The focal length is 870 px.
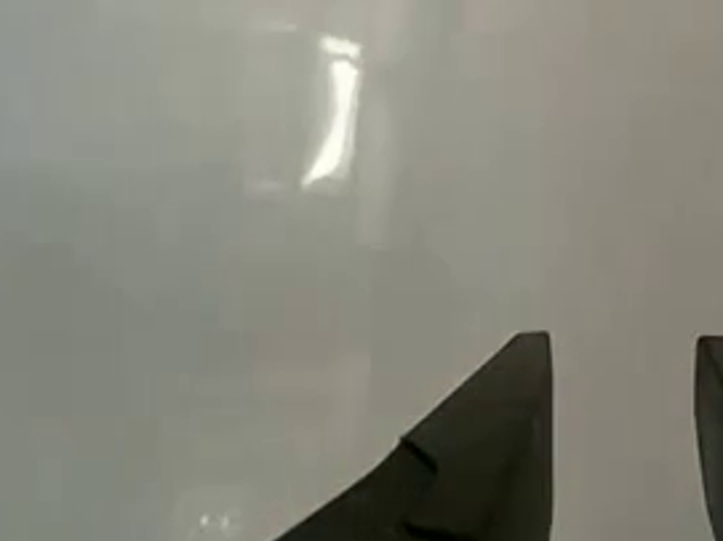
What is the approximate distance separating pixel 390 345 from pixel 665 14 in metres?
0.13

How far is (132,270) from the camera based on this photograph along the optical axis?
0.762ft

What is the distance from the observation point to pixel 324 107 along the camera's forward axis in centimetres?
23.8

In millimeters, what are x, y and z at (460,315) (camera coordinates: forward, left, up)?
(250, -29, -13)

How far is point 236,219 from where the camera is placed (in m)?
0.24

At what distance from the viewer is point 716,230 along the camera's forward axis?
0.26 metres

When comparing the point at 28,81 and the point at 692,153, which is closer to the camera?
the point at 28,81

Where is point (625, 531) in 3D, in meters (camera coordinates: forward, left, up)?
(0.265, -0.083, -0.083)

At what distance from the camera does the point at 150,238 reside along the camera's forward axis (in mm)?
233

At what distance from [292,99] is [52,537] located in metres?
0.12

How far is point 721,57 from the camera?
260mm

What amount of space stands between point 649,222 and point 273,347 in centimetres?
11.8

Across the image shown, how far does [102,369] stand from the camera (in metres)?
0.23

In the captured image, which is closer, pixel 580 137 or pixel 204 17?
pixel 204 17

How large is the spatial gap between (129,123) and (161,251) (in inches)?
1.29

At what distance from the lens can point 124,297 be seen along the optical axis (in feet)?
0.76

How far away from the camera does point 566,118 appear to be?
25.1 cm

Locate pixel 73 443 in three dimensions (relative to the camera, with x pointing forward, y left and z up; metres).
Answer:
(0.233, 0.068, -0.042)

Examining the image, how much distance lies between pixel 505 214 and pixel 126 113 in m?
0.10

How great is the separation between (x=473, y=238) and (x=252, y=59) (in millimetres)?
77
